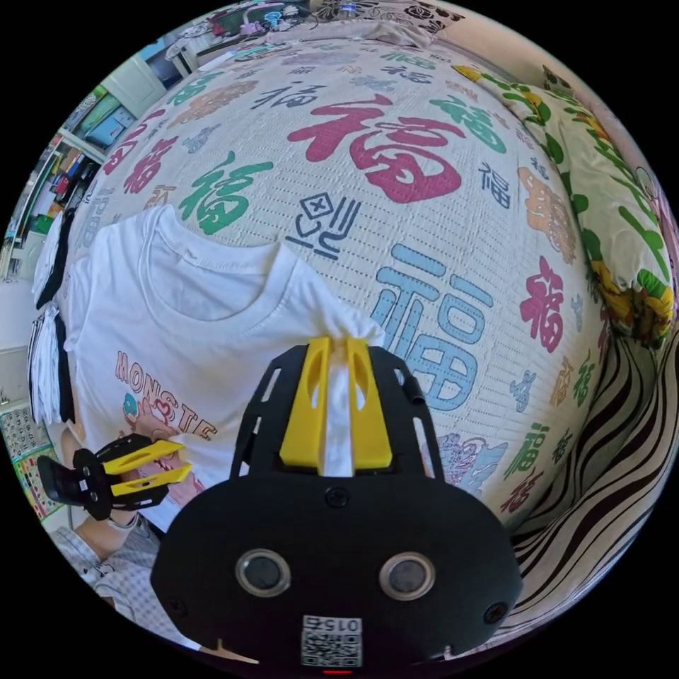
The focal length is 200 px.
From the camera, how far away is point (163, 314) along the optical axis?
202 millimetres

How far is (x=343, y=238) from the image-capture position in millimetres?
199

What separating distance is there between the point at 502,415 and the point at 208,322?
41.5 centimetres

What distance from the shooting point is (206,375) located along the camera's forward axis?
20.9 cm

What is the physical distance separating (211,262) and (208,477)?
0.966 feet

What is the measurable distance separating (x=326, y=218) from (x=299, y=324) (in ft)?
0.407

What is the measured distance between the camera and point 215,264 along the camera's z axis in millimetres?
199

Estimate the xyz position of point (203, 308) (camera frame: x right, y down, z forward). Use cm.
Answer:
(-16.3, -4.5, 20.3)

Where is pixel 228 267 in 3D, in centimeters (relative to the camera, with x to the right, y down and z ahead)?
(-12.8, -9.1, 19.9)

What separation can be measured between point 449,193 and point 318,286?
0.724 feet

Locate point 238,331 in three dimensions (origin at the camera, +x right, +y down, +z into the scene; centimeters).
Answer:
(-11.3, -1.6, 20.6)

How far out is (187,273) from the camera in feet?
0.652

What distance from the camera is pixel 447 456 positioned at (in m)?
0.218

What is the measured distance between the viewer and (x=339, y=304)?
0.203 metres

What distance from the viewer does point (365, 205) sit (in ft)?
0.642

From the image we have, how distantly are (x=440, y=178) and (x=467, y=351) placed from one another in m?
0.236

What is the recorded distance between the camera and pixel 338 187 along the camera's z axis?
0.633 ft

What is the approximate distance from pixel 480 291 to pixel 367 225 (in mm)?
161
